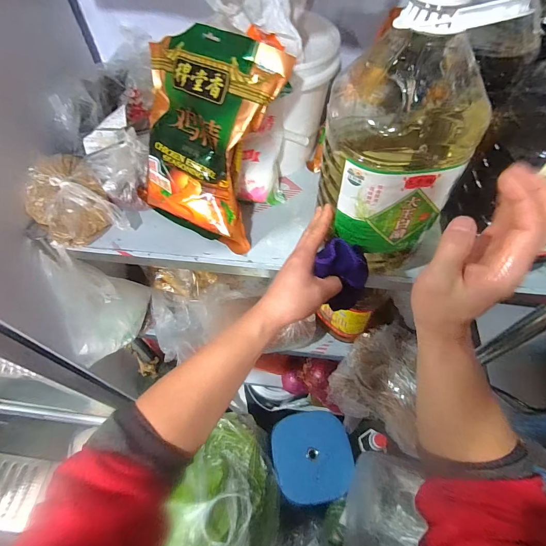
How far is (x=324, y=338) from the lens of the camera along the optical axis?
0.82 m

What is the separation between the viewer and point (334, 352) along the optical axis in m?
0.79

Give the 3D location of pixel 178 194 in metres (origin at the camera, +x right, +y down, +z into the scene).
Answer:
(-0.143, -0.119, 0.485)

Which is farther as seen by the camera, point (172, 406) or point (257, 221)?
point (257, 221)

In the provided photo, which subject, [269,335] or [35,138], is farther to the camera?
[35,138]

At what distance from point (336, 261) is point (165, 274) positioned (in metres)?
0.53

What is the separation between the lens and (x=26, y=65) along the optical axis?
1.693ft

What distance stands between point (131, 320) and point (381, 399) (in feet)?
1.89

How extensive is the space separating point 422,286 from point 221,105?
324 millimetres

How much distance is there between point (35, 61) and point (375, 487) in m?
1.17

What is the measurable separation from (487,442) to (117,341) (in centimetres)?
69.1

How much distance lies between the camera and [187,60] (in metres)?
0.41

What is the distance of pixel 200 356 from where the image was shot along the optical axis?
365mm

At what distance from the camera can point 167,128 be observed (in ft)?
1.51

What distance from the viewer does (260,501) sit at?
3.075 feet

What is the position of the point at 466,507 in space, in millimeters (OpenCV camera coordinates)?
(183, 222, 302)

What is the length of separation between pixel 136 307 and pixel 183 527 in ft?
1.95

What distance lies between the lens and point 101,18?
1.982 ft

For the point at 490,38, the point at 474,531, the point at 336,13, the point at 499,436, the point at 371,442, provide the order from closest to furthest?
the point at 474,531
the point at 499,436
the point at 490,38
the point at 336,13
the point at 371,442

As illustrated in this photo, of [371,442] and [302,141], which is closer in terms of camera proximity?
[302,141]

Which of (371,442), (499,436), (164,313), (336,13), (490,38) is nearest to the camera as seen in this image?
(499,436)

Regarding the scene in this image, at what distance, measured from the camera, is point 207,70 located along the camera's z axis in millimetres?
402

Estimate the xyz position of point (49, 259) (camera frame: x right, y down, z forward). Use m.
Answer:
(-0.382, -0.023, 0.545)
